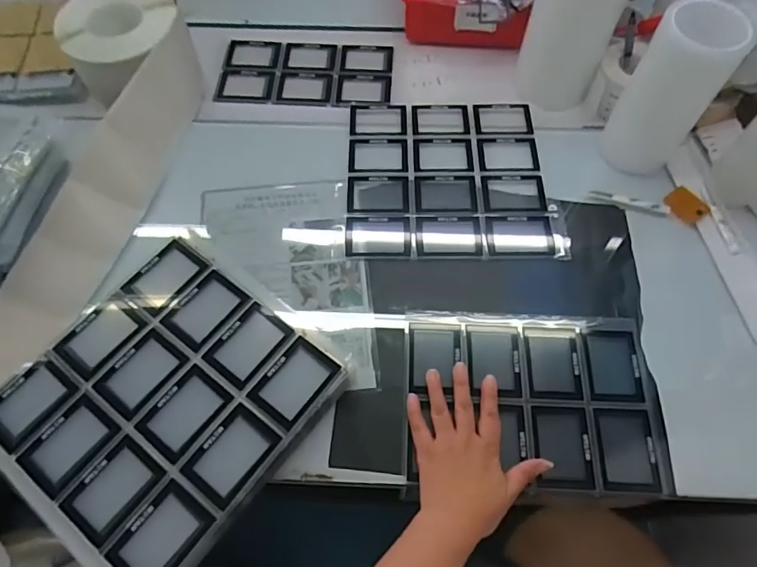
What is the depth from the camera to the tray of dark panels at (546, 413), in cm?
56.3
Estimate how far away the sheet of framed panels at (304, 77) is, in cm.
80.0
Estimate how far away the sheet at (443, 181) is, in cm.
70.6
